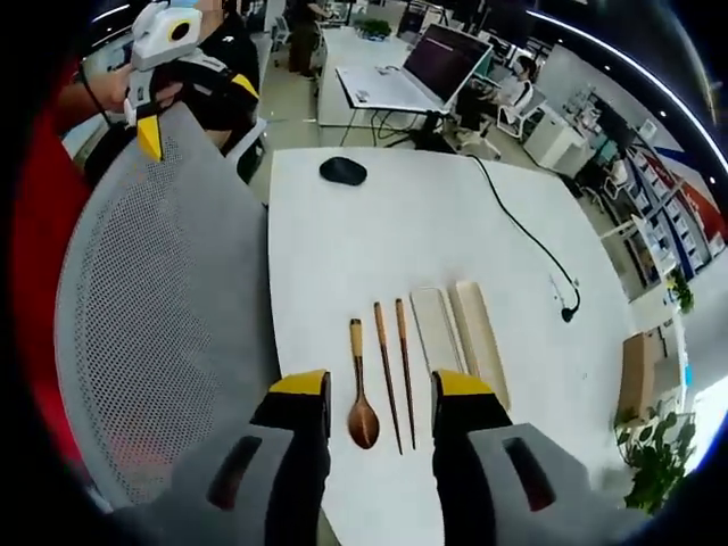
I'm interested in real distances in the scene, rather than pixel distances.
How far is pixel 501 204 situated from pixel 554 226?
9.57 inches

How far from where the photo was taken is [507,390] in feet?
1.010

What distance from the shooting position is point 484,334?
1.163 ft

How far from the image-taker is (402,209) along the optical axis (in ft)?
1.565

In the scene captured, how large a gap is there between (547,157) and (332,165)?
3743 millimetres

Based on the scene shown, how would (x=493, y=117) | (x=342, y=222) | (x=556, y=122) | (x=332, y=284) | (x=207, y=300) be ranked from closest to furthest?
1. (x=207, y=300)
2. (x=332, y=284)
3. (x=342, y=222)
4. (x=493, y=117)
5. (x=556, y=122)

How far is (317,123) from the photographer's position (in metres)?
1.930

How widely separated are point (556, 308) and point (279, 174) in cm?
69.9

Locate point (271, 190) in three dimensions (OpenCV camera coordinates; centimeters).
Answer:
(-20.9, -15.4, 43.4)

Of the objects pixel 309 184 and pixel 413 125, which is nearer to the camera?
pixel 309 184

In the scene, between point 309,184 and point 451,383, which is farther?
point 309,184

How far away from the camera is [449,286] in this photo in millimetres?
410

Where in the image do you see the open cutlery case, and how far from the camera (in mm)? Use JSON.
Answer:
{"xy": [461, 338], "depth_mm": 362}

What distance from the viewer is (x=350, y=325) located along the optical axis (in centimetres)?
33.8

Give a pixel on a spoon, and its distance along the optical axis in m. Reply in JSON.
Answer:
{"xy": [362, 400], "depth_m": 0.286}

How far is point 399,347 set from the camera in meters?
0.340

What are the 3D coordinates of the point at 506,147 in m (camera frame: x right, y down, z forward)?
(1.748, -1.603, 2.591)

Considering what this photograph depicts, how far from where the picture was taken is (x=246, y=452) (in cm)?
4.5

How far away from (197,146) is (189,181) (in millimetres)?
57
